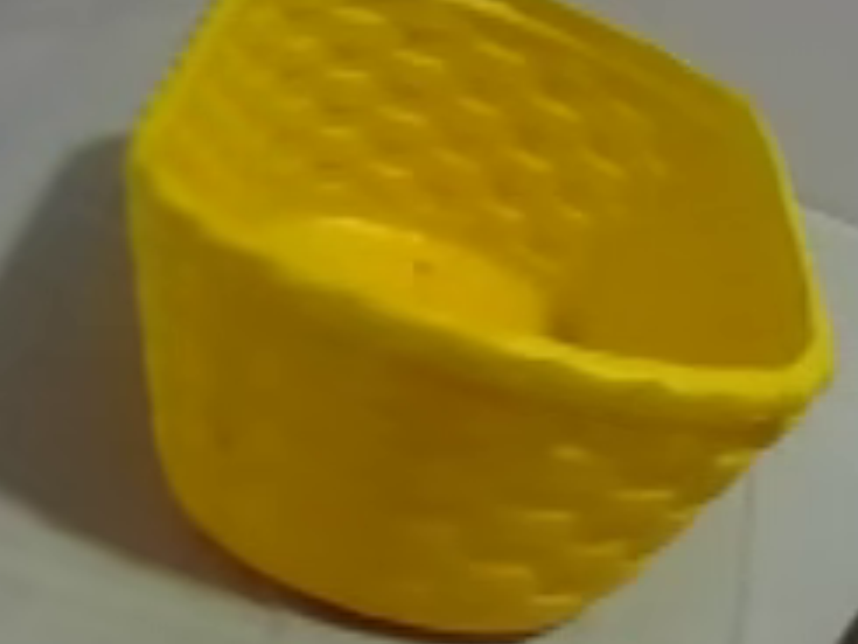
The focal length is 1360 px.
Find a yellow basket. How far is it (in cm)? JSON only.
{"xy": [492, 337], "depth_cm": 31.2}
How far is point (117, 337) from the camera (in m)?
0.457
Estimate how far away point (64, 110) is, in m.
0.565
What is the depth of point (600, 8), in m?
0.644
